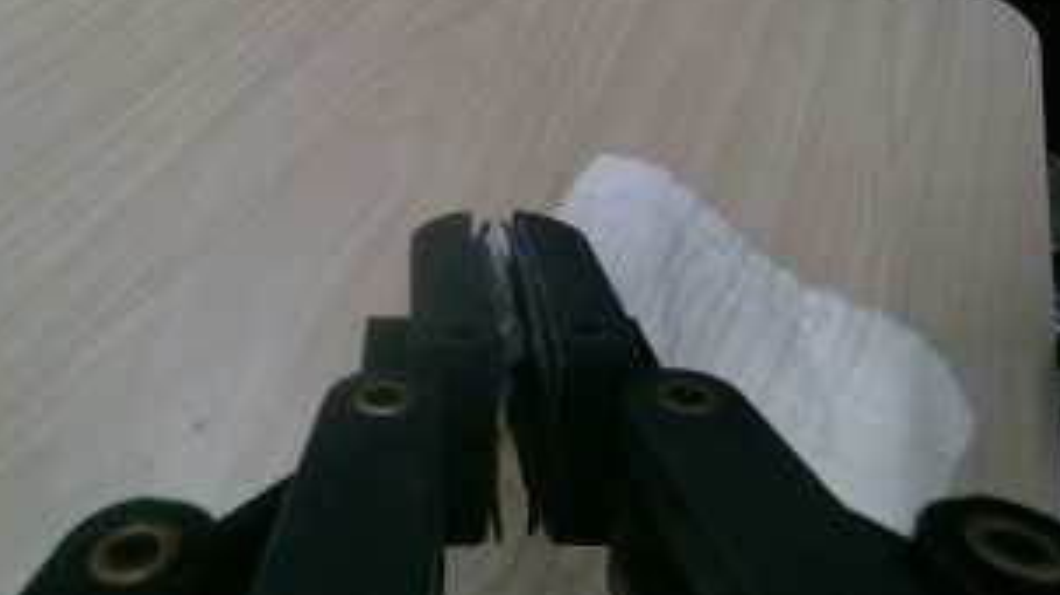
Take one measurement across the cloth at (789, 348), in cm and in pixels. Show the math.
True span ≈ 14.3 cm
Edge pixels: (575, 183), (949, 471)
Span in pixels = sqrt((949 - 575)^2 + (471 - 183)^2) = 472 px
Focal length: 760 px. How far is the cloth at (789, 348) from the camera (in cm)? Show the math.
Distance from the camera = focal length * true span / span in pixels = 760 * 14.3 / 472 = 23.0 cm
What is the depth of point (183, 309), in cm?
20.6
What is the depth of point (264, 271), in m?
0.218
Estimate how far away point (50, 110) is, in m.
0.234
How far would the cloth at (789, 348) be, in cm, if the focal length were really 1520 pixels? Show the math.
Distance from the camera = focal length * true span / span in pixels = 1520 * 14.3 / 472 = 46.1 cm
